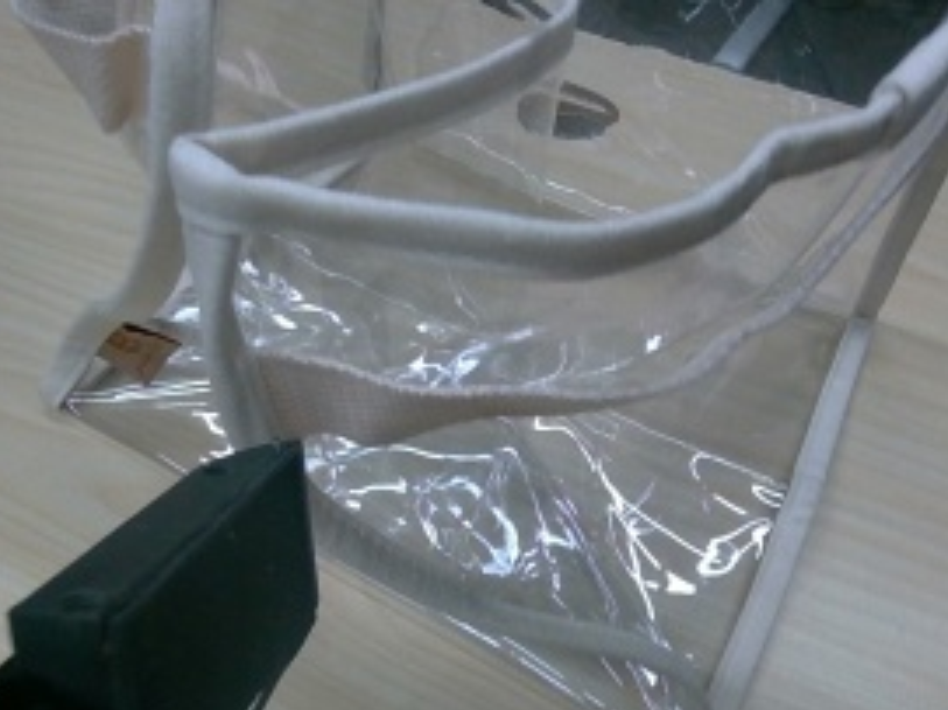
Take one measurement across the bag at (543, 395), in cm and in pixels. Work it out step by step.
Physical size ≈ 28.9 cm
Endpoints: (47, 395), (848, 395)
Apparent size = 848 - 47 = 801 px
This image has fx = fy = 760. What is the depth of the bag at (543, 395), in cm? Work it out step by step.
Distance = focal length × physical size / apparent size = 760 × 28.9 / 801 = 27.4 cm
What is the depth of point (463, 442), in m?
0.27
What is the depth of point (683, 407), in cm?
28.3
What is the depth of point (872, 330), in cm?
31.6
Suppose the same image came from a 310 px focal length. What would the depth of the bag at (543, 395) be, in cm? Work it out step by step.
Distance = focal length × physical size / apparent size = 310 × 28.9 / 801 = 11.2 cm
